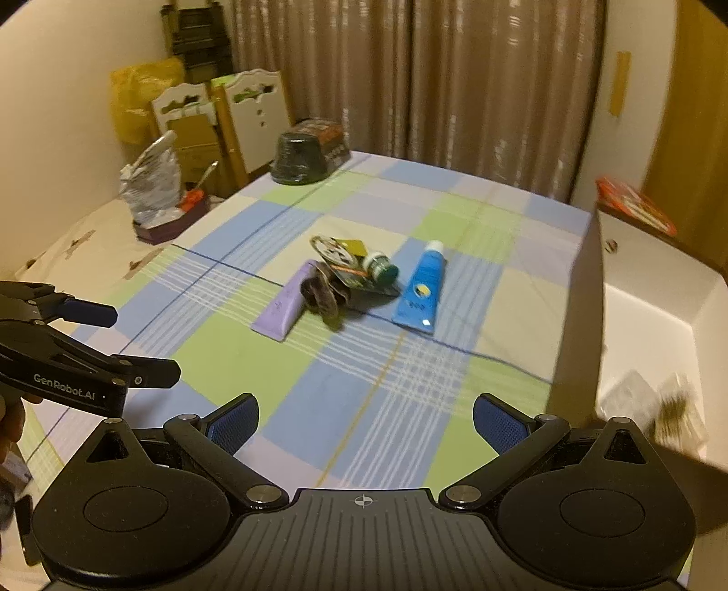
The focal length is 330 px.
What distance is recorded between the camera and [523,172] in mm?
1295

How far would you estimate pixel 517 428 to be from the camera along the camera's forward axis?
93 millimetres

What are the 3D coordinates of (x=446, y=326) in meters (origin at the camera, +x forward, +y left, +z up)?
(0.358, -0.089, -0.012)

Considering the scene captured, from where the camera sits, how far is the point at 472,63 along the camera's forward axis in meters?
1.082

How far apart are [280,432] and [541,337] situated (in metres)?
0.287

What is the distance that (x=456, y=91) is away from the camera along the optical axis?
3.911ft

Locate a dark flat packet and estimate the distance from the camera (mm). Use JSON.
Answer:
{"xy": [369, 287], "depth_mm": 365}

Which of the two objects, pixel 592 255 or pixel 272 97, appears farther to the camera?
pixel 272 97

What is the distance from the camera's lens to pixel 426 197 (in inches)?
22.14

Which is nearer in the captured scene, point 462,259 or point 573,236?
point 462,259

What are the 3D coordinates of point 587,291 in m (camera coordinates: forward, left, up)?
(0.283, -0.222, 0.023)

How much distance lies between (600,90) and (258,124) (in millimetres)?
1295

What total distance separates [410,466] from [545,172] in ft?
4.734

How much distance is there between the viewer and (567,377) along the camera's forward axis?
0.814 feet

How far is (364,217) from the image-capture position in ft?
1.694

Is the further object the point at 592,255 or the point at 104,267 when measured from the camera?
the point at 104,267

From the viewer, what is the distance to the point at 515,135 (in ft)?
3.963

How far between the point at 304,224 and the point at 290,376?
274mm

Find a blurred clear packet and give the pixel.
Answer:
[637, 400]
